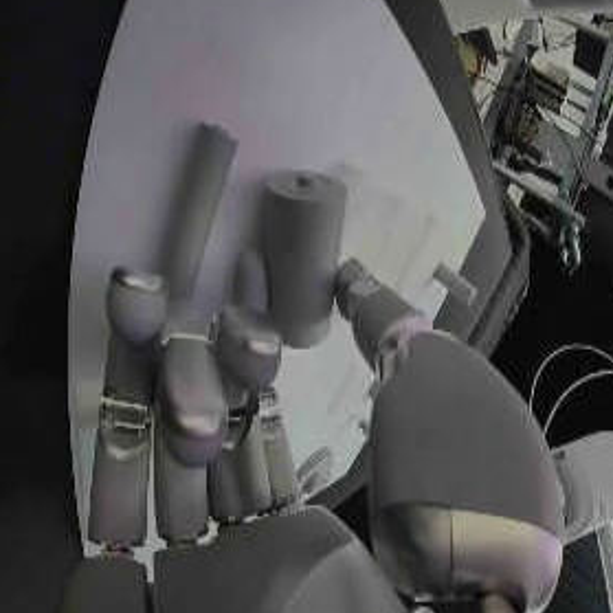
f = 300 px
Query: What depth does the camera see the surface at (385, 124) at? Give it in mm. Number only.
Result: 145
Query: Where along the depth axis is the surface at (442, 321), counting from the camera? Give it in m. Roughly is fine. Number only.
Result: 0.40
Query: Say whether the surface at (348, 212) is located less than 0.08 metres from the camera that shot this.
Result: No
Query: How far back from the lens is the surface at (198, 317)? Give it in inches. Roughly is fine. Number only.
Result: 5
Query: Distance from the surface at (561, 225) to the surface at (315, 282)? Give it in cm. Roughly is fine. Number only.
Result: 136
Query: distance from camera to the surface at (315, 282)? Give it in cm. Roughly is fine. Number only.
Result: 13
